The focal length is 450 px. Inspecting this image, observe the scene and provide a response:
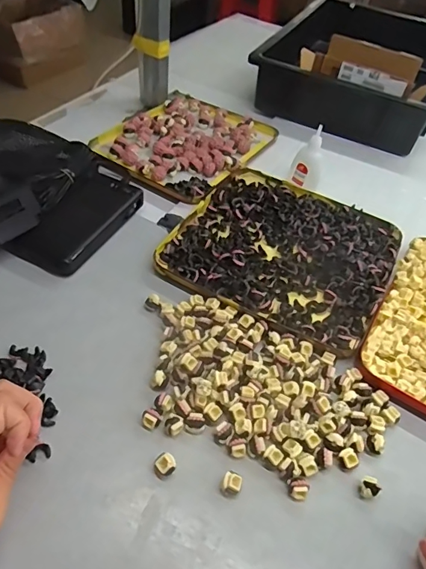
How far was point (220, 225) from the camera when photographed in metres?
0.557

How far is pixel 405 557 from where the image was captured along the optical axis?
1.086 feet

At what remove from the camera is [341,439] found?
1.224ft

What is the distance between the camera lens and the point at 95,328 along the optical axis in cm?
44.1

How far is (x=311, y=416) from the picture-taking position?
38.5cm

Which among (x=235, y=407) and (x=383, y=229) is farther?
(x=383, y=229)

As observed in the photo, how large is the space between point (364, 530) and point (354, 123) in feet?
1.960

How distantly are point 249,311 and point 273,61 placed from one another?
18.94 inches

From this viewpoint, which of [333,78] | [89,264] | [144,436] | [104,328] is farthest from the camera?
[333,78]

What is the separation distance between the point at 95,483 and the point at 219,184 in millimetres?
400

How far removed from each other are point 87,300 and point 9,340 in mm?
84

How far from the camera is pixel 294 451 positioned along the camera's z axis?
14.35 inches

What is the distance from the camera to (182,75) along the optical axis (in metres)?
0.877

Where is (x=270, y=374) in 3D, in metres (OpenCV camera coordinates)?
(0.053, 0.083, 0.413)

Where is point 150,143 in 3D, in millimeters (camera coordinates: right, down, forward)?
(-94, -211, 669)

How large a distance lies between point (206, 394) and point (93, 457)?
4.06 inches

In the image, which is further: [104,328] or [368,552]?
[104,328]

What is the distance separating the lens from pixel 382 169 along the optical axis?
72.0cm

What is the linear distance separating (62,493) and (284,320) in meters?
0.254

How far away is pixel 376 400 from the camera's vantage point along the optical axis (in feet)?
1.335

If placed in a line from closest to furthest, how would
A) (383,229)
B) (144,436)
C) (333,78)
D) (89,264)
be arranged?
1. (144,436)
2. (89,264)
3. (383,229)
4. (333,78)

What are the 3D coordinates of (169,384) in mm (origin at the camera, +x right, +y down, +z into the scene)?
(-39, 89, 401)

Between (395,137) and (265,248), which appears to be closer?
(265,248)
